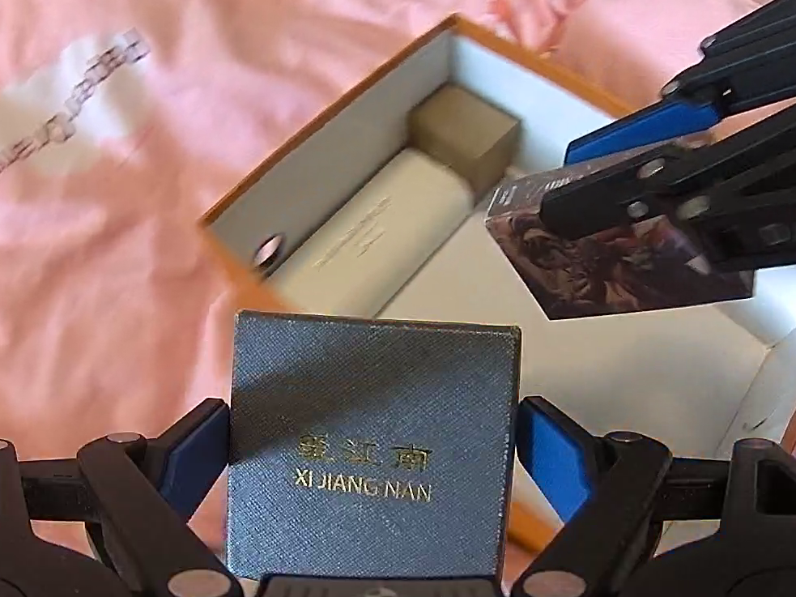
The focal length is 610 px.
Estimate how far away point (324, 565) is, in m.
0.129
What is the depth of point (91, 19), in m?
0.418
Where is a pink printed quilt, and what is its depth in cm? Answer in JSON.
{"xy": [93, 9], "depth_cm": 41.9}
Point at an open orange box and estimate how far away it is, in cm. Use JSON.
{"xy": [247, 190], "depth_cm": 30.3}
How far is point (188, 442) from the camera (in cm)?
11.2
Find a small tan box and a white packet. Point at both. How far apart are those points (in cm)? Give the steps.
Small tan box: pixel (469, 130), depth ≈ 38.3 cm
White packet: pixel (368, 227), depth ≈ 38.4 cm
Gap in the image plane ≈ 9.0 cm
Depth gap = 38.4 - 38.3 = 0.1 cm
Total distance = √(gap in the image plane² + depth gap²) = √(9.0² + 0.1²) = 9.0 cm
